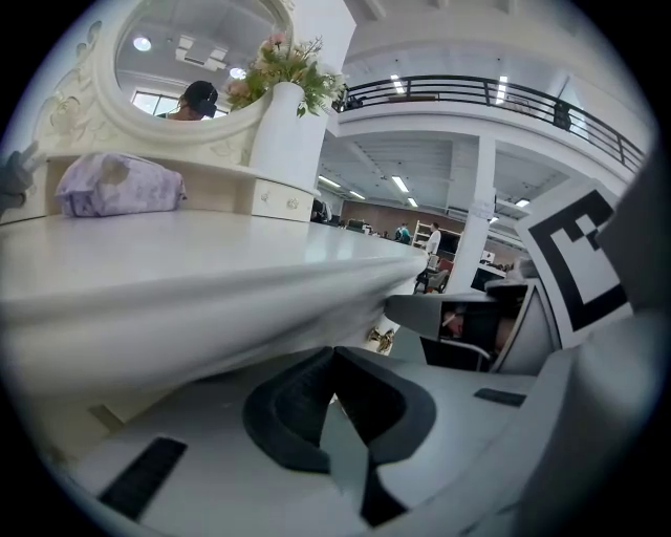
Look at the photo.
Please report how much more distance separates the camera from the point at (457, 282) than from the point at (294, 213).
(1) 4.3 feet
(2) 11.3 feet
(3) 18.3 feet
(4) 6.9 feet
-> 1
Please report how much more distance separates the camera from the point at (351, 147) than from the point at (433, 299).
(1) 8.9 feet
(2) 14.3 feet
-> 1
Please report how much more distance separates the camera from the point at (368, 159) than from the point at (243, 128).
(1) 10.1 feet
(2) 18.6 feet
-> 1
